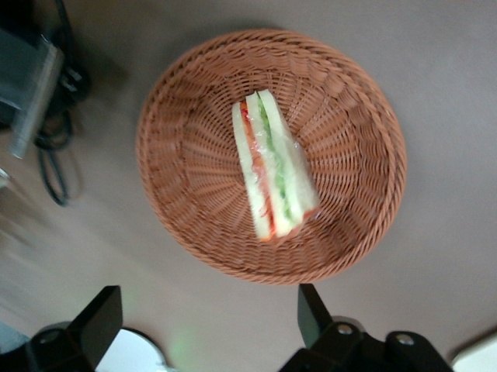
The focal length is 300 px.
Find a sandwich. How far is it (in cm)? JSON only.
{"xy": [272, 167], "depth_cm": 27.5}
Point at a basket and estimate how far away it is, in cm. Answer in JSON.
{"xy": [349, 101], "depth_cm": 29.5}
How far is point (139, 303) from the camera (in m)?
0.550
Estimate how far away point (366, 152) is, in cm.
31.6
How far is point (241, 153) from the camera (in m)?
0.295
